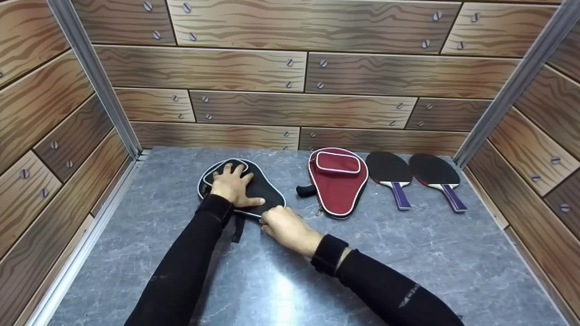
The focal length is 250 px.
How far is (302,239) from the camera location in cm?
53.0

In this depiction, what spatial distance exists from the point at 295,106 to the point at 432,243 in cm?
54.6

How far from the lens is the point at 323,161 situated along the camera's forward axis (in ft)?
2.615

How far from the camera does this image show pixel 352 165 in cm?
78.8

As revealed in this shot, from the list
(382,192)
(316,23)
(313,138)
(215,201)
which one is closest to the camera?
(215,201)

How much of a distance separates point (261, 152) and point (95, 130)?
0.512 meters

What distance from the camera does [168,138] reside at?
883mm

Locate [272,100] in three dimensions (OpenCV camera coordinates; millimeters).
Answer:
(-26, -178, 770)

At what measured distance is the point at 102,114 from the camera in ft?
2.514

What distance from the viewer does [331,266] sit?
1.607ft

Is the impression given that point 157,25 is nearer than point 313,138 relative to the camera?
Yes

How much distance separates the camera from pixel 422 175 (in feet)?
2.673

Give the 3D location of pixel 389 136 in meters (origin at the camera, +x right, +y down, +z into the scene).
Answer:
(0.380, -0.075, 0.864)

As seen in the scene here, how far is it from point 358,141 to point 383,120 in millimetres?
109

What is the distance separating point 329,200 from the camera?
728mm

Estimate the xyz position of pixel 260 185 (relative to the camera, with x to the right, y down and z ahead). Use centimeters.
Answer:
(-6.0, 8.3, 73.2)

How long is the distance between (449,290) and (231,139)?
749 millimetres

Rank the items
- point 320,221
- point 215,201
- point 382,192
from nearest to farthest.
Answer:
1. point 215,201
2. point 320,221
3. point 382,192

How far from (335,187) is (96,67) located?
76.9 centimetres

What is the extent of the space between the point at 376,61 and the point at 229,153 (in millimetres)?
555

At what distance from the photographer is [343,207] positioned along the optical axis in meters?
0.710

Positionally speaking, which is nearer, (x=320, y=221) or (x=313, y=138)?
(x=320, y=221)
